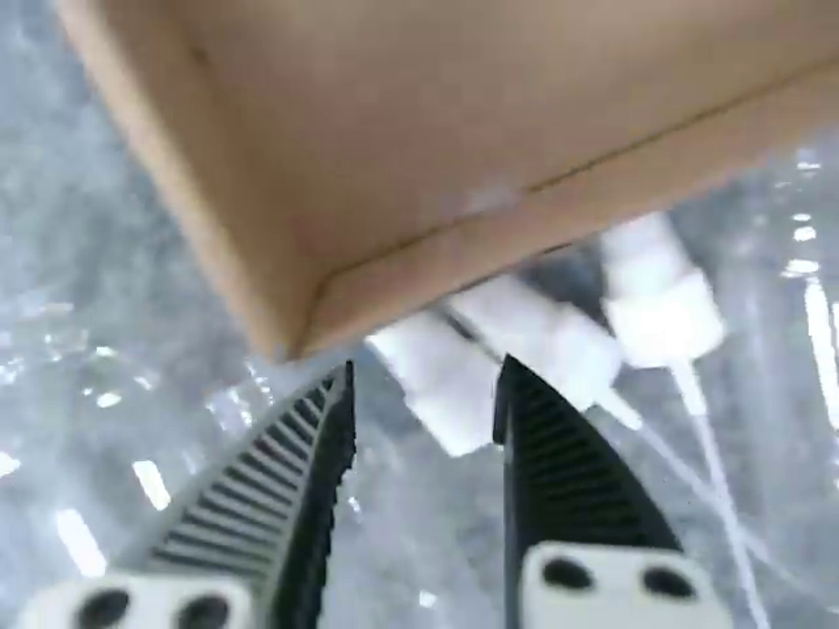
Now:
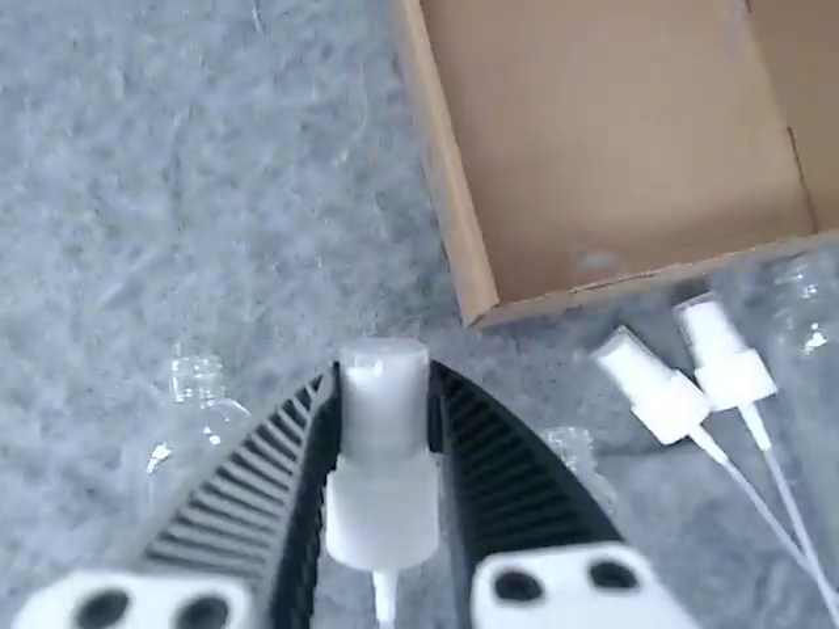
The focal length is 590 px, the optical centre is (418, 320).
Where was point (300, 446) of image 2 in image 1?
on the gripper
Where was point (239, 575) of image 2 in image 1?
on the gripper
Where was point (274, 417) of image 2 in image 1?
on the gripper
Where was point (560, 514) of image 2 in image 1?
on the gripper
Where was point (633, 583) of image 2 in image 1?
on the gripper
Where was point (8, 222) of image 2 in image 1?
out of view
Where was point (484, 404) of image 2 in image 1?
on the gripper
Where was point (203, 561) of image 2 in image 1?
on the gripper
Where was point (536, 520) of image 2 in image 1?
on the gripper
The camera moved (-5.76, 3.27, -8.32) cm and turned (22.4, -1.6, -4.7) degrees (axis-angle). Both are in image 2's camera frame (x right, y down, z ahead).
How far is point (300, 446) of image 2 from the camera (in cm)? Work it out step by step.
Match in image 1: it moves with the camera, so can't triangulate
Estimated depth: about 10.8 cm
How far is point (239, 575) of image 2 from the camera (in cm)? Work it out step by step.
Match in image 1: it moves with the camera, so can't triangulate
Estimated depth: about 7.8 cm
